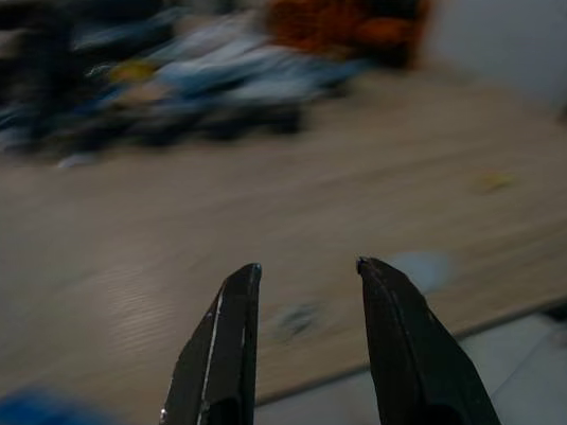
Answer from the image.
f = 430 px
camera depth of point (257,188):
30.8 centimetres.
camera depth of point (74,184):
32.0 centimetres.
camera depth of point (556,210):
27.7 centimetres.
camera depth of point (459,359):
7.4 centimetres.
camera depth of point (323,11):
48.1 centimetres.
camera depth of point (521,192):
29.5 centimetres.
